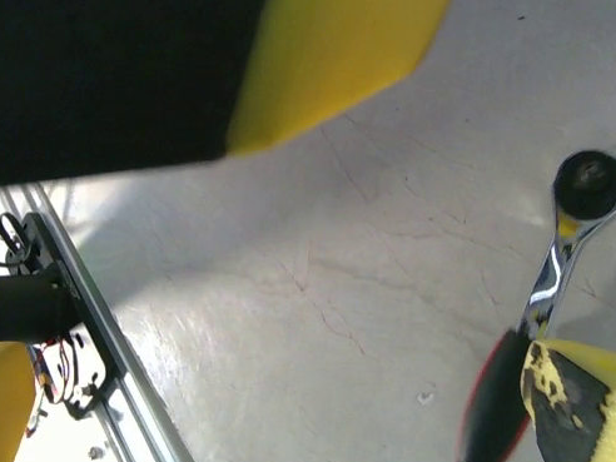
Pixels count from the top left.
(1) gripper has to go left to reach the metal rail at [129, 366]?
Solution: Yep
(2) How deep is the metal rail at [129, 366] relative to the fingertips, in the gripper's pointing direction?
Solution: 215 millimeters in the pointing direction.
